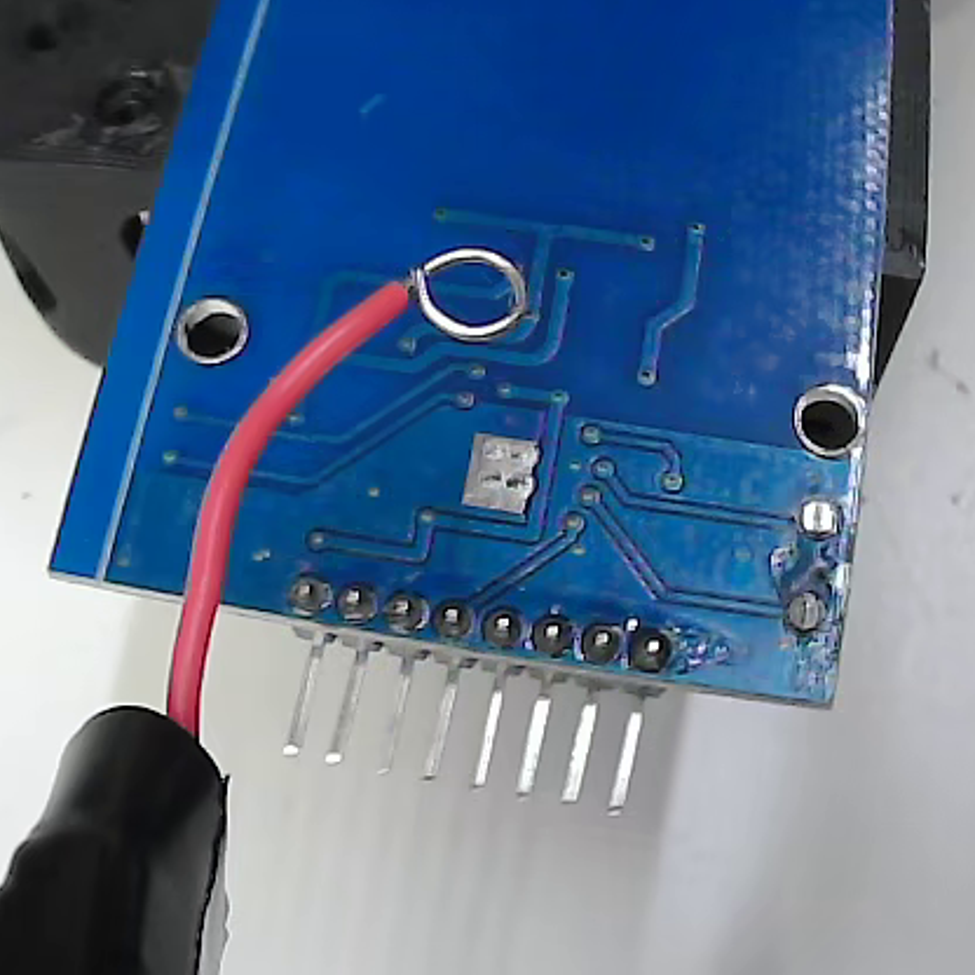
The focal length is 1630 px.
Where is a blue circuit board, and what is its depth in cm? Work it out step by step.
Position in the image: (601, 66)
Opposite edges: (164, 177), (878, 282)
Size in pixels = √((878 - 164)² + (282 - 177)²) = 722 px
Real size ≈ 8.8 cm
Depth = focal length × real size / size in pixels = 1630 × 8.8 / 722 = 19.9 cm
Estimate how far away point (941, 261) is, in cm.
25.7
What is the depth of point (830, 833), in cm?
22.3
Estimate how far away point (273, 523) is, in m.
0.180
